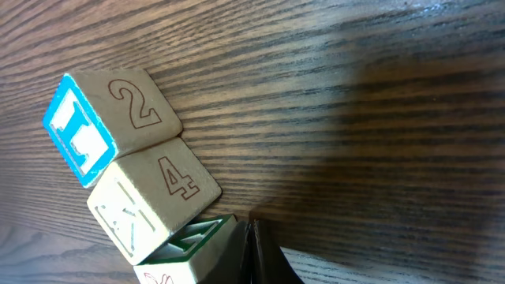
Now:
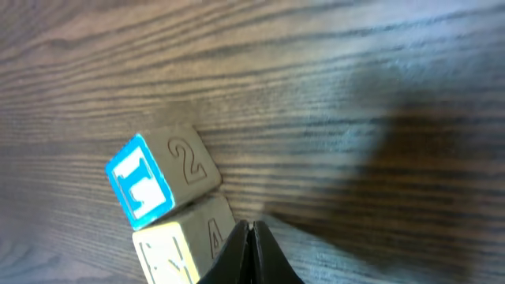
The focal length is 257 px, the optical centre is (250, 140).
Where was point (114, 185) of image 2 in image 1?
[55, 140]
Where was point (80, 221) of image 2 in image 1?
[53, 193]
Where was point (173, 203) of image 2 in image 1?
[117, 149]
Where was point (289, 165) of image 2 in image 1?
[252, 98]
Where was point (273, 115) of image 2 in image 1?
[228, 40]
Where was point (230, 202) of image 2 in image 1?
[193, 150]
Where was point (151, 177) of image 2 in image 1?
[89, 123]
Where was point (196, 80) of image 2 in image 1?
[140, 12]
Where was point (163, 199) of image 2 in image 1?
[106, 147]
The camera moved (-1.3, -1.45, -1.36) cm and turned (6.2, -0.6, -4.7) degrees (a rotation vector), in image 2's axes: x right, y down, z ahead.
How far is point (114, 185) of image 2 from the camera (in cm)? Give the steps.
Match in image 1: (55, 140)
Lens distortion: small
Without the rotation = (55, 140) rotated by (-6.2, 0.6, 4.7) degrees = (58, 152)
Disparity in x = 58 - 114 = -56 px
Pixels from centre = 58 - 250 = -192 px
Depth = (focal length × move right - pixels from centre × move ahead) / disparity = (257 × (-1.3) - (-192) × (-1.36)) / (-56) = (-334.1 - 261.12) / (-56) = -595.22 / (-56) = 10.6 cm
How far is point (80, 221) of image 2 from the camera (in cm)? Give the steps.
Match in image 1: (53, 193)
Lens distortion: small
Without the rotation = (53, 193) rotated by (-6.2, 0.6, 4.7) degrees = (47, 205)
Disparity in x = 47 - 80 = -33 px
Pixels from centre = 47 - 250 = -203 px
Depth = (focal length × move right - pixels from centre × move ahead) / disparity = (257 × (-1.3) - (-203) × (-1.36)) / (-33) = (-334.1 - 276.08) / (-33) = -610.18 / (-33) = 18.5 cm
